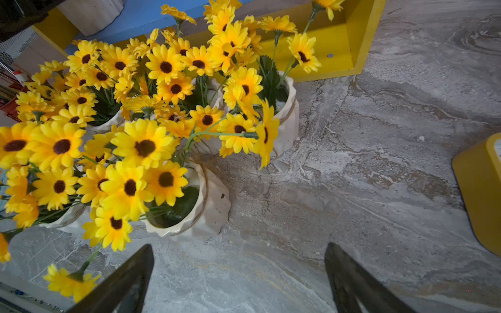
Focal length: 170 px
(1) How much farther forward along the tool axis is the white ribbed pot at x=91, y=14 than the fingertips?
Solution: 29.5 cm.
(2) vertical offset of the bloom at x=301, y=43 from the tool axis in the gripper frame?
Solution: Up by 10.1 cm.
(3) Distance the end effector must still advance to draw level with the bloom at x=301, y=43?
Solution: 13.1 cm.
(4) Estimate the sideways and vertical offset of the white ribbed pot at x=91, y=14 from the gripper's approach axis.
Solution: Left by 25.3 cm, up by 15.3 cm.
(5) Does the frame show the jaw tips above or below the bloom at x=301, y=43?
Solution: Below.
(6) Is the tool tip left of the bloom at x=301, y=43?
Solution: Yep.
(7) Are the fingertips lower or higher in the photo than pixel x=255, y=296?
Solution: Higher.
